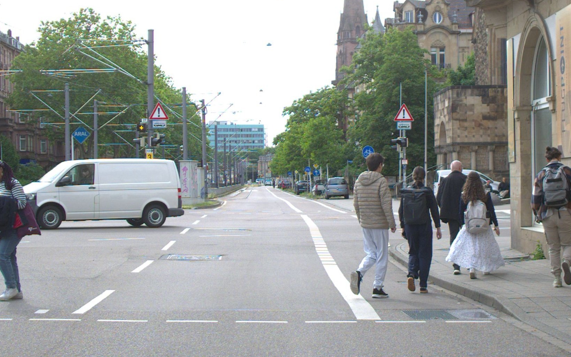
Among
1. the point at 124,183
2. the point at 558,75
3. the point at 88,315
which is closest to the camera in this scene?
the point at 88,315

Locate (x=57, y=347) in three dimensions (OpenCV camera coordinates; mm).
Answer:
(-1951, 1436, 10220)

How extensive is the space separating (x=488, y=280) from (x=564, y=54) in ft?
13.3

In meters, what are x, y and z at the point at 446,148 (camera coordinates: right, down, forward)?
(10.53, -1.98, 78.61)

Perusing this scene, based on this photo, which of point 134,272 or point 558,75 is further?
point 558,75

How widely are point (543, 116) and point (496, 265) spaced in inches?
186

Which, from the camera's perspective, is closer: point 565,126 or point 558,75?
point 565,126

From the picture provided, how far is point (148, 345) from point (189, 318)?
208 cm

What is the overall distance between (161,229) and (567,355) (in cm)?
2287

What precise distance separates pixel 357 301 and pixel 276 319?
2170 mm

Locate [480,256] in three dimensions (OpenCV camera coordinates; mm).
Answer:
(2760, 1091, 17010)

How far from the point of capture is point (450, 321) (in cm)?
1246

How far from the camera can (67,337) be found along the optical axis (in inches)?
430

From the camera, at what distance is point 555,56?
20.6 m

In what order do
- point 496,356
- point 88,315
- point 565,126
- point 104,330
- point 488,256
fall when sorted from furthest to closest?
1. point 565,126
2. point 488,256
3. point 88,315
4. point 104,330
5. point 496,356

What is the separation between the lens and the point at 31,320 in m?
12.2

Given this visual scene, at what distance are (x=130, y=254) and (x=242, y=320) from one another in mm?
10836

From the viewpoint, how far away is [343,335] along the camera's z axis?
1126 cm

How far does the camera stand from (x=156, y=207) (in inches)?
1331

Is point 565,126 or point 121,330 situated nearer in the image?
point 121,330

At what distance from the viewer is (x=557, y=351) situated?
10.2 metres

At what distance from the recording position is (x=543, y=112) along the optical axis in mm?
20990

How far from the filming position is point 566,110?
18.5m
